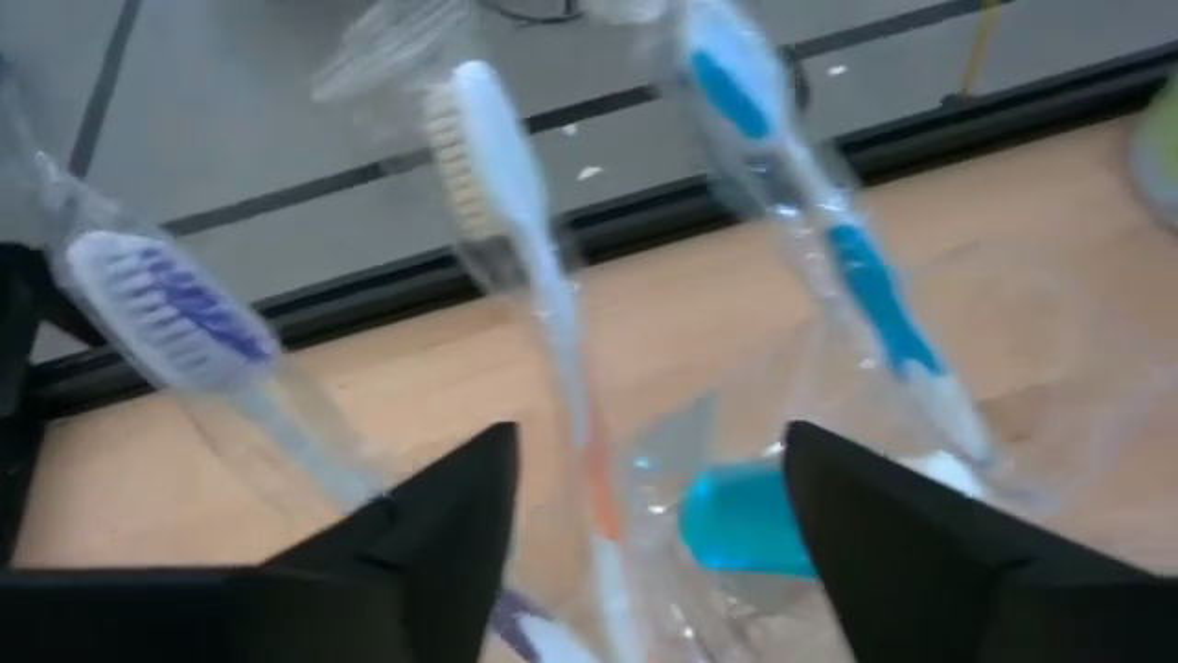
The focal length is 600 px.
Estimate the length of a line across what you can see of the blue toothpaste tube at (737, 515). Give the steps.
Physical span ~ 3.5 cm
Endpoints: (723, 465), (754, 573)
Apparent span = sqrt((754 - 723)**2 + (573 - 465)**2) = 112 px
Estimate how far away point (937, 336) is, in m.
0.240
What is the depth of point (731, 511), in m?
0.175
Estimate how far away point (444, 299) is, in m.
0.281
